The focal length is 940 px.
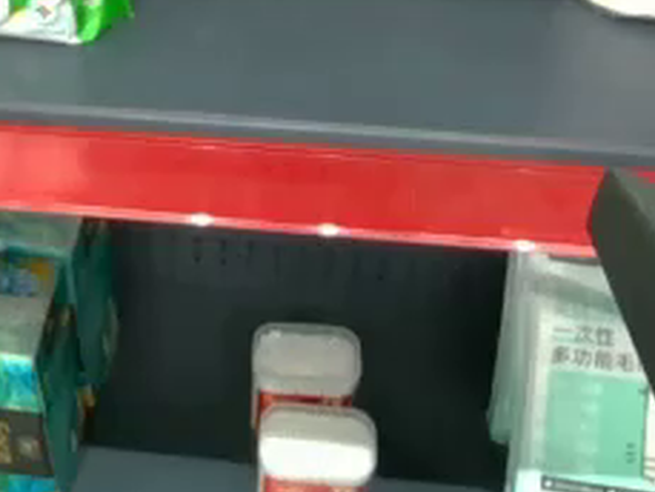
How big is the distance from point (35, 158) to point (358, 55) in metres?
0.163

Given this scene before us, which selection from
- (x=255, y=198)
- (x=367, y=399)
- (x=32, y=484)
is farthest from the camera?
(x=367, y=399)

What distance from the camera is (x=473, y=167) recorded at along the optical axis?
40.5 centimetres

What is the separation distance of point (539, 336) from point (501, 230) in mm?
358

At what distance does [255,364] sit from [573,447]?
244 millimetres

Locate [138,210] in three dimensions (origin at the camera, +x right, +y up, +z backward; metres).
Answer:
(-0.085, 0.016, -0.411)

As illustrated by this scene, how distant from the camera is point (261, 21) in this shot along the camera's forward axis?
47.7 centimetres

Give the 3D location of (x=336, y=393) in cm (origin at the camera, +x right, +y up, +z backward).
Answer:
(0.4, -11.7, -74.6)

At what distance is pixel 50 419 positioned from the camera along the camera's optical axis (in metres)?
0.639

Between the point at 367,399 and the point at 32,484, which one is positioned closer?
the point at 32,484

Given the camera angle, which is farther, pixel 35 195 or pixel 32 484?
pixel 32 484

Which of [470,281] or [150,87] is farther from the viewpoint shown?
[470,281]

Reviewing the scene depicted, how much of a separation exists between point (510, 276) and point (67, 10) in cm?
46.1

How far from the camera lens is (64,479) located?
71.0 centimetres

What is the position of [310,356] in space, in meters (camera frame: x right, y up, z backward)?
(-0.016, -0.088, -0.752)

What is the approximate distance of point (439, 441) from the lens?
80.9 centimetres

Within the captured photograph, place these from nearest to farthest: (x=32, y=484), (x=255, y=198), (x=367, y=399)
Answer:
(x=255, y=198), (x=32, y=484), (x=367, y=399)

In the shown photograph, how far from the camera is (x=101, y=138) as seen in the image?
399 millimetres

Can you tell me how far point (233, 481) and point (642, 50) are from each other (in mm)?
460

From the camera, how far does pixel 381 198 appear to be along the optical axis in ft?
1.344

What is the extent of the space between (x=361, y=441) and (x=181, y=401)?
193 millimetres

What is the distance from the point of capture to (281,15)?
0.483 m

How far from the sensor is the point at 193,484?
75.3 centimetres
